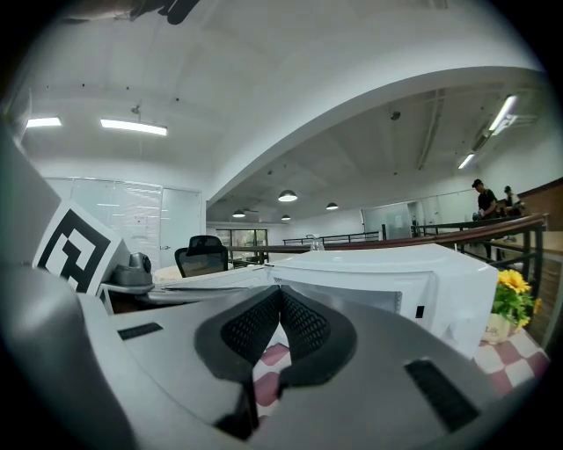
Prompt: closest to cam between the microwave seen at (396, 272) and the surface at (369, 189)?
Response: the microwave seen at (396, 272)

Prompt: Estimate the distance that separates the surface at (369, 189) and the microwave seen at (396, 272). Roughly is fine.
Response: about 5.6 m

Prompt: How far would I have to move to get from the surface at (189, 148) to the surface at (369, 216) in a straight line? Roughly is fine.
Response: about 6.6 m

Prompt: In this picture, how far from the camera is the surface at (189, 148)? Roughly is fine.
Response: about 2.6 m

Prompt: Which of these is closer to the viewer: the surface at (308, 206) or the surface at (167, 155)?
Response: the surface at (167, 155)

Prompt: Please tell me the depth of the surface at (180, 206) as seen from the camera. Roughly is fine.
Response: about 2.4 m

